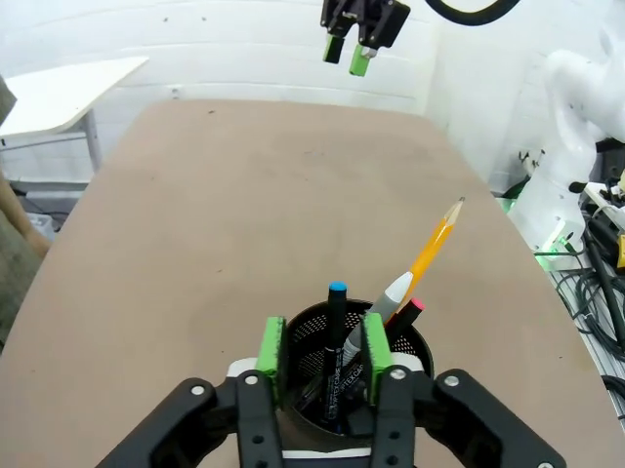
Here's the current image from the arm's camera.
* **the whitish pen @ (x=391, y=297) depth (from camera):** 17.8 centimeters
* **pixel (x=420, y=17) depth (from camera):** 126.8 centimeters
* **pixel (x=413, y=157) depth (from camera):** 55.1 centimeters
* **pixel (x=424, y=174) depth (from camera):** 51.6 centimeters
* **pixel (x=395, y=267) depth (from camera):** 35.7 centimeters
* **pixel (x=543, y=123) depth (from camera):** 163.2 centimeters
